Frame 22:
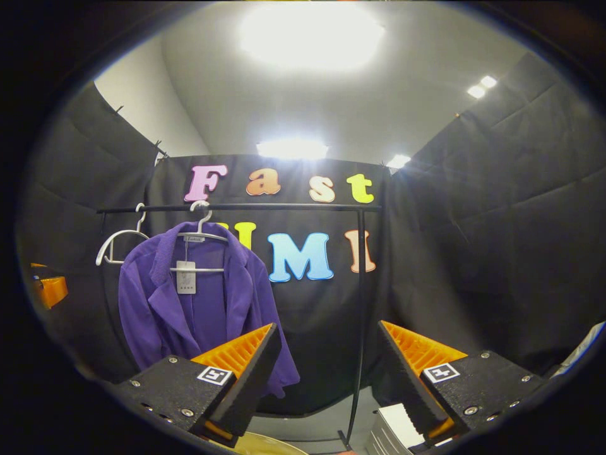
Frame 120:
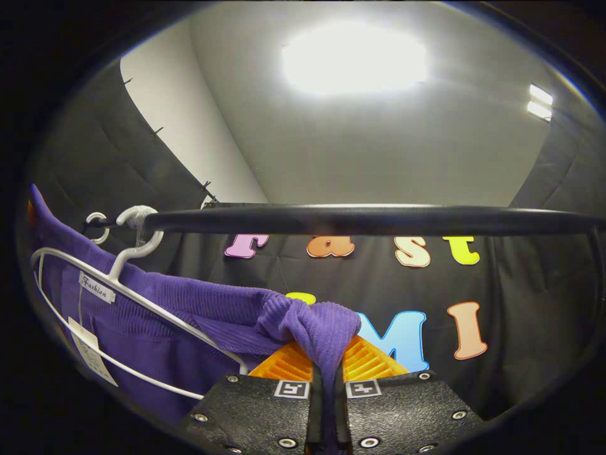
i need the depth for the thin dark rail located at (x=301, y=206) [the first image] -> The camera is 48.6 centimetres from the thin dark rail located at (x=301, y=206).
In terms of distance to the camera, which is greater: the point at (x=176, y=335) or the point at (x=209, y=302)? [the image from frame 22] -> It's the point at (x=209, y=302).
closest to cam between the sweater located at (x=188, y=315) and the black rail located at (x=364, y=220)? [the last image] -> That would be the black rail.
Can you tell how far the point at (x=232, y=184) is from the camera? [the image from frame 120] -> Around 199.9 centimetres.
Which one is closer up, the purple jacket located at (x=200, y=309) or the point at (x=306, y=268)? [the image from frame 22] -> The purple jacket located at (x=200, y=309) is closer.
